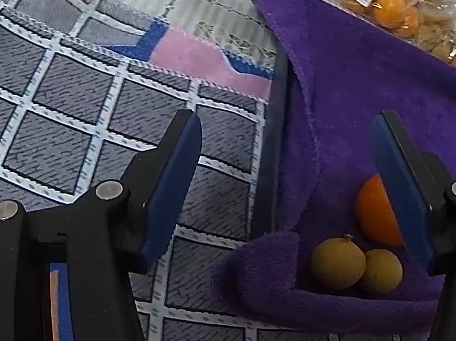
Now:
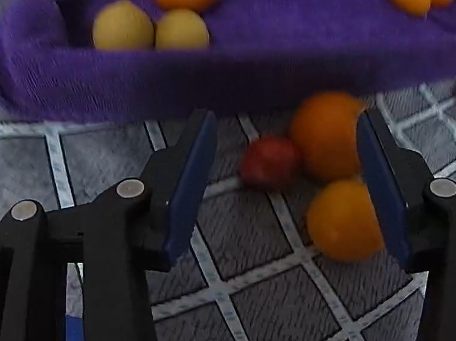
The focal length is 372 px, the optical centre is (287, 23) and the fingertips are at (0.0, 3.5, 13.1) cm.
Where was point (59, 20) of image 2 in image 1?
[298, 252]
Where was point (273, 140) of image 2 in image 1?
out of view
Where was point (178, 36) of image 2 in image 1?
[381, 276]
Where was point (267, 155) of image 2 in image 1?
out of view
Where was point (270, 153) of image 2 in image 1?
out of view
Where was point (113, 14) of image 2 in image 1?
[335, 250]
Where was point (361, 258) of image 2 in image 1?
out of view
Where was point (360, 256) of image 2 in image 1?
out of view
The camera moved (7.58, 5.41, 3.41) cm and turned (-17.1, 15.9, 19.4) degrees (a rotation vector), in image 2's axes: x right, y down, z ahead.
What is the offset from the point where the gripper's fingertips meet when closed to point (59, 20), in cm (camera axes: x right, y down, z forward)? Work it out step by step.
In image 1: (298, 252)
Lens distortion: too large to triangulate
Estimated depth ≈ 12.3 cm
Right of the camera ≈ -8.7 cm
Down from the camera ≈ -0.1 cm
From the fingertips = (right, down, depth) − fingertips = (-8.7, -0.1, 12.3) − (0.0, 3.5, 13.1) = (-8.7, -3.6, -0.8) cm
Would closing now pinch that exact spot? no
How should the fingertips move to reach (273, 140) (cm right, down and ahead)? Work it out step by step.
In image 1: out of view, so can't triangulate
Estimated depth ≈ 13.9 cm
Right of the camera = (x − centre x) × depth ÷ focal length = (273 − 287) × 13.9 ÷ 372 = -0.5 cm
Down from the camera = (y − centre y) × depth ÷ focal length = (140 − 23) × 13.9 ÷ 372 = 4.4 cm
From the fingertips = (right, down, depth) − fingertips = (-0.5, 4.4, 13.9) − (0.0, 3.5, 13.1) = (-0.5, 0.9, 0.8) cm
Would closing now pinch that exact spot? maybe
